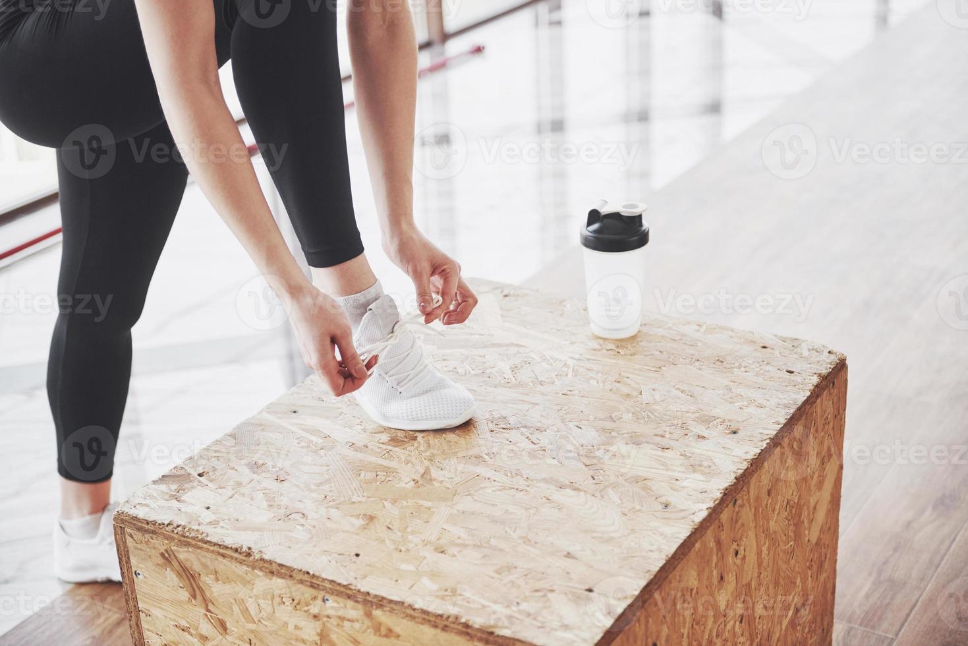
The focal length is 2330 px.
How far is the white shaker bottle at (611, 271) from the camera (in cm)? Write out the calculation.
Endpoints: (614, 205), (614, 339)
True size ~ 19.2 cm
Size in the image = 339 - 205 = 134 px
Depth = focal length * true size / size in the image = 2330 * 19.2 / 134 = 333.9 cm
